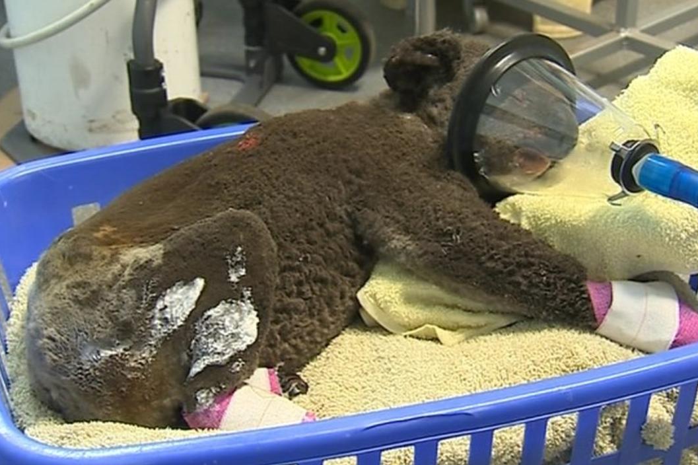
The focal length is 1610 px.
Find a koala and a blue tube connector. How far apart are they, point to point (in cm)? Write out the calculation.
Koala: at (275, 250), depth ≈ 122.1 cm
Blue tube connector: at (677, 181), depth ≈ 116.6 cm
Gap across the image ≈ 29.9 cm
Depth gap = 122.1 − 116.6 = 5.5 cm
Distance = √(gap across the image² + depth gap²) = √(29.9² + 5.5²) = 30.4 cm
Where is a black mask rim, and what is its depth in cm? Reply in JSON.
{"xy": [480, 94], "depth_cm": 123.7}
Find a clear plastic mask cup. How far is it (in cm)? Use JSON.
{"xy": [550, 135], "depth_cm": 128.0}
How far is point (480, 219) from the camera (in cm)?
125.6
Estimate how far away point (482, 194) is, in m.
1.310
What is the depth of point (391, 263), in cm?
129.2
